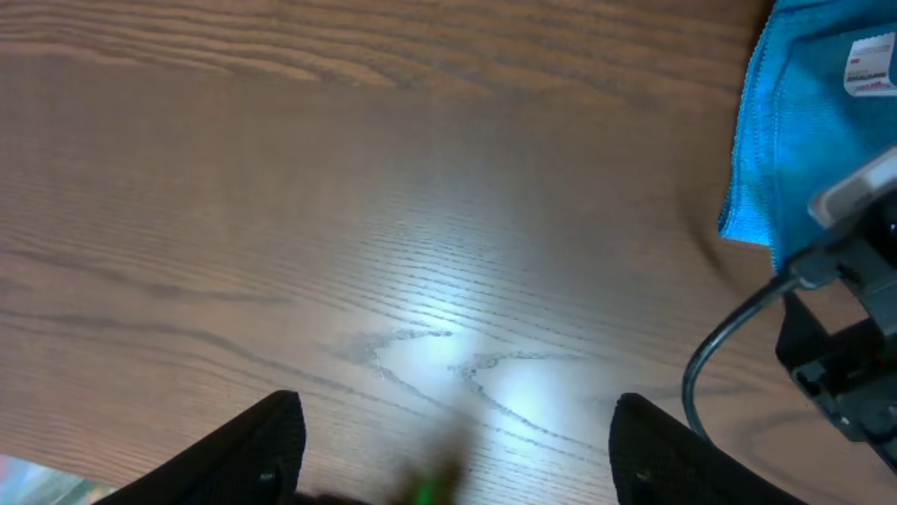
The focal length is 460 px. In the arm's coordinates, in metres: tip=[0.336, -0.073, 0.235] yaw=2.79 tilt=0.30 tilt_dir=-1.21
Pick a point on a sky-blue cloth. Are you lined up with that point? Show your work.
Sky-blue cloth: at (815, 131)
Spot straight below the gripper: (519, 225)
Offset right in the picture ≈ 0.169 m
Offset up in the picture ≈ 0.067 m
Picture right, in the arm's axes = (cos(yaw), sin(yaw)) = (cos(2.79), sin(2.79)) = (-0.939, 0.344)
Picture up, in the arm's axes = (-sin(yaw), cos(yaw)) = (-0.344, -0.939)
Move = offset right × picture right + offset up × picture up = 0.169 × (-0.939, 0.344) + 0.067 × (-0.344, -0.939) = (-0.182, -0.005) m
Target = tip + move = (0.336, -0.073) + (-0.182, -0.005) = (0.154, -0.078) m
Distance to move = √((-0.182)² + (-0.005)²) = 0.182 m
Lined up (within 0.02 m)? 0.182 ≥ 0.02, so no
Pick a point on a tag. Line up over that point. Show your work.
Tag: at (866, 70)
Spot straight below the gripper: (519, 225)
Offset right in the picture ≈ 0.188 m
Offset up in the picture ≈ 0.100 m
Picture right, in the arm's axes = (cos(yaw), sin(yaw)) = (cos(2.79), sin(2.79)) = (-0.939, 0.344)
Picture up, in the arm's axes = (-sin(yaw), cos(yaw)) = (-0.344, -0.939)
Move = offset right × picture right + offset up × picture up = 0.188 × (-0.939, 0.344) + 0.100 × (-0.344, -0.939) = (-0.211, -0.029) m
Target = tip + move = (0.336, -0.073) + (-0.211, -0.029) = (0.125, -0.102) m
Distance to move = √((-0.211)² + (-0.029)²) = 0.213 m
Lined up to begin with (within 0.02 m)? 0.213 ≥ 0.02, so no
